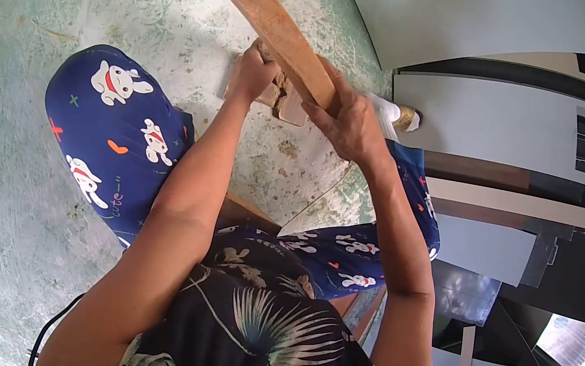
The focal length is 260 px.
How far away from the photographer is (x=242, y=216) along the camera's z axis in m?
0.531

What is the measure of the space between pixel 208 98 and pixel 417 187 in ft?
1.732

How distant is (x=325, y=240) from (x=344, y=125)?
0.271m

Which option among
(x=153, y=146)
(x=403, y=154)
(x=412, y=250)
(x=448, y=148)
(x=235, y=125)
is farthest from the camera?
(x=448, y=148)

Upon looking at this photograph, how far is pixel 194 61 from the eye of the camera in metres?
0.522

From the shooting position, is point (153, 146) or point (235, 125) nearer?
point (153, 146)

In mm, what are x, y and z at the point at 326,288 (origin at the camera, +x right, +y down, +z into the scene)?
(72, 206, 474)

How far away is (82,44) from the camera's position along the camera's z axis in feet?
1.247

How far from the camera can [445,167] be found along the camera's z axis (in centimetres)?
75.2

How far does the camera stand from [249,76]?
0.373 m

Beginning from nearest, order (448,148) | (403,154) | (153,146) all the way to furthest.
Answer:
(153,146)
(403,154)
(448,148)

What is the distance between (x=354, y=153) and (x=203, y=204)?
7.66 inches

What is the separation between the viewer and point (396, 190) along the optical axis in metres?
0.310

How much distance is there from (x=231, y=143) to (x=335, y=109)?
14.8cm

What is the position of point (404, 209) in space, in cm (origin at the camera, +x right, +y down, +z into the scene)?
(14.8, 3.4, 31.4)

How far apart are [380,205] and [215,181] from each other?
21.6 cm

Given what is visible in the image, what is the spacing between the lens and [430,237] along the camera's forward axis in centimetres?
48.3

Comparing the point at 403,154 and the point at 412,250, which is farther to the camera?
the point at 403,154

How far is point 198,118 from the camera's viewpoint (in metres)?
0.560

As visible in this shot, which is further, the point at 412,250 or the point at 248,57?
the point at 248,57

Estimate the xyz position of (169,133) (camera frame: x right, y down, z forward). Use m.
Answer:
(-0.145, -0.060, 0.278)

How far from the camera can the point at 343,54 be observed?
26.28 inches

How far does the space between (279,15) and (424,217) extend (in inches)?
18.55
